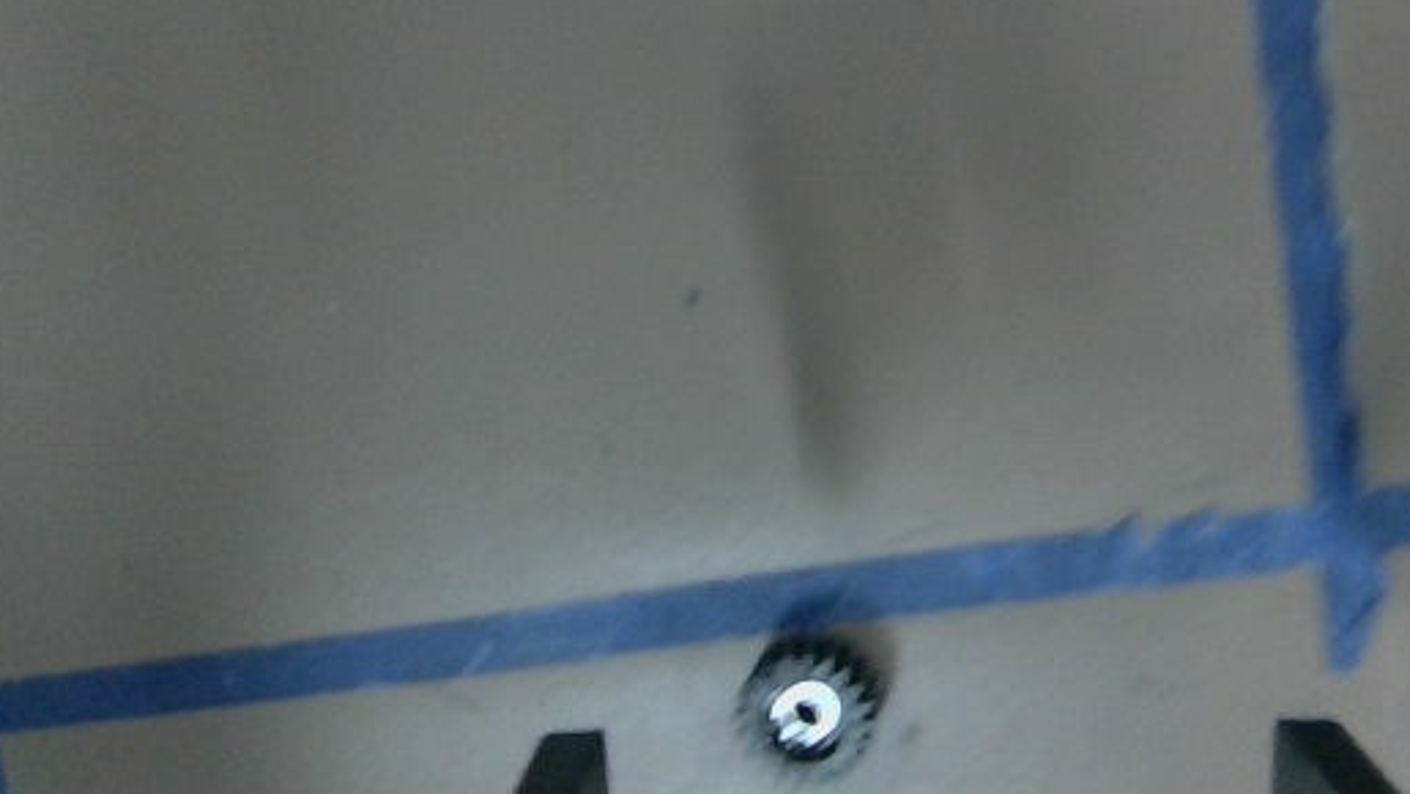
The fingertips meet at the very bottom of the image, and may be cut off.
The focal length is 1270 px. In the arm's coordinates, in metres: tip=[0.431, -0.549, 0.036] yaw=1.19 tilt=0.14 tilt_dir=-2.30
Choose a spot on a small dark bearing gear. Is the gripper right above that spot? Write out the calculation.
Small dark bearing gear: pixel (809, 702)
Where the gripper would land: (952, 658)
Error right in the image ≈ -0.024 m
Error up in the image ≈ -0.008 m
Image right, in the arm's axes = (cos(yaw), sin(yaw)) = (cos(1.19), sin(1.19)) = (0.372, 0.928)
Image up, in the arm's axes = (-sin(yaw), cos(yaw)) = (-0.928, 0.372)
Move = error right * image right + error up * image up = -0.024 * (0.372, 0.928) + (-0.008) * (-0.928, 0.372) = (-0.002, -0.025) m
Target = tip + move = (0.431, -0.549) + (-0.002, -0.025) = (0.429, -0.574) m
Distance to move = sqrt((-0.002)^2 + (-0.025)^2) = 0.025 m
Lined up (within 0.02 m)? 0.025 >= 0.02, so no
